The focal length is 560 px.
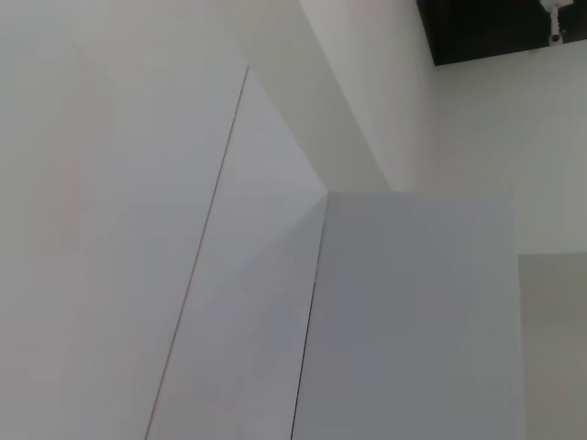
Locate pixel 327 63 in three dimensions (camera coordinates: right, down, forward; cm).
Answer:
(10.5, -41.8, 146.7)

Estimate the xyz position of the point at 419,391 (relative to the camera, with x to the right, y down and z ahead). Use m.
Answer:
(0.230, 0.295, 0.982)

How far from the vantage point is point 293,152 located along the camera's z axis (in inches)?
45.77

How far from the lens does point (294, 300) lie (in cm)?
108.6

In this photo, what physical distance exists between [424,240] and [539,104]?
6.097 feet

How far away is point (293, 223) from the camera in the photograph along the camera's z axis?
1125mm

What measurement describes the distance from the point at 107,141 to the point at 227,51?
0.36 metres

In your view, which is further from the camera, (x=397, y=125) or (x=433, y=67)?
(x=433, y=67)

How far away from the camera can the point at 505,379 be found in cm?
94.8

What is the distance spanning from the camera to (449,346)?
3.323ft

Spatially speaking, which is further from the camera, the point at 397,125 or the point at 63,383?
the point at 397,125

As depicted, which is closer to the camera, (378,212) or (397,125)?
(378,212)

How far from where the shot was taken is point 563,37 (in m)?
2.75

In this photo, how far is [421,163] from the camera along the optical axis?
8.139 feet

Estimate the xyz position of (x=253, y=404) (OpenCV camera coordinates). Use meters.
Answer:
(-0.055, 0.291, 0.899)

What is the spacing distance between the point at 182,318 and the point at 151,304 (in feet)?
0.23

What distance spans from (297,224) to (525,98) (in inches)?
80.06

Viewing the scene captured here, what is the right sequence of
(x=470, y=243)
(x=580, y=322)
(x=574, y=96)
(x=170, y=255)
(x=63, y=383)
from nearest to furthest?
1. (x=63, y=383)
2. (x=170, y=255)
3. (x=470, y=243)
4. (x=580, y=322)
5. (x=574, y=96)

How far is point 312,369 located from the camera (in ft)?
3.50

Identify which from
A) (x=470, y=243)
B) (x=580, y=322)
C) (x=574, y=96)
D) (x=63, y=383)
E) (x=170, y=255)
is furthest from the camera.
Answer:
(x=574, y=96)

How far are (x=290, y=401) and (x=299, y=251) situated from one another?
29.1 centimetres

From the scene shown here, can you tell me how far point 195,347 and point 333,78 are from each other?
955 millimetres

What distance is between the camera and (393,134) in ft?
6.82
